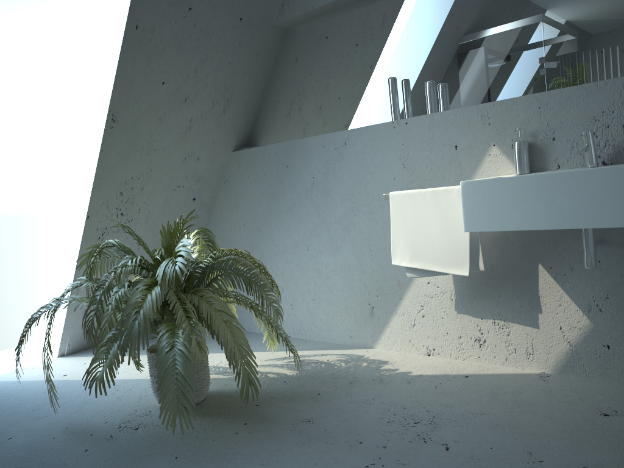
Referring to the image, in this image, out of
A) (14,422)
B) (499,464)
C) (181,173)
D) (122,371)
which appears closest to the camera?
(499,464)

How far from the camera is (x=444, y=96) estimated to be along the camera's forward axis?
2.69 m

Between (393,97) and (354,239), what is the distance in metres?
0.80

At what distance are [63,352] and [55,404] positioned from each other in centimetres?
98

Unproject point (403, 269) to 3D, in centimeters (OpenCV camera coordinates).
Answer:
(48, 19, 284)

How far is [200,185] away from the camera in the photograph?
11.7 feet

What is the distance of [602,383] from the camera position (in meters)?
2.23

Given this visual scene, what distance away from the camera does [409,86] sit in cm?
281

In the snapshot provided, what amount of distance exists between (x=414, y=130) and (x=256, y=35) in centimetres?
114

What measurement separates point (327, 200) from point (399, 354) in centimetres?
95

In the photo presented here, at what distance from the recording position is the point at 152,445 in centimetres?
212

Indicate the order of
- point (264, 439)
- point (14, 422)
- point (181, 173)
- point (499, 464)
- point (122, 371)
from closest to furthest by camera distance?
point (499, 464), point (264, 439), point (14, 422), point (122, 371), point (181, 173)

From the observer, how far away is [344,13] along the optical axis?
300 cm

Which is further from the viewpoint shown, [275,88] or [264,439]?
[275,88]

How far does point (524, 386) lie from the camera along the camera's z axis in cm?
229

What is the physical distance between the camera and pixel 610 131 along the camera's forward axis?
213cm

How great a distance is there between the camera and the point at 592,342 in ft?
7.47

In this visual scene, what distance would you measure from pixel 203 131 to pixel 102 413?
169cm

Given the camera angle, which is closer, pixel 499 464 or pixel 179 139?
pixel 499 464

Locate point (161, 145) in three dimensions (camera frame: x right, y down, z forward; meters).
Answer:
(-0.87, -0.52, 3.14)

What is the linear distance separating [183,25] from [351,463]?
2.22 meters

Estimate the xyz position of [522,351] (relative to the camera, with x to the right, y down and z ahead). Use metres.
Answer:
(0.97, 0.54, 2.48)

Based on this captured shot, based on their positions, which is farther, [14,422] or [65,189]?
[65,189]
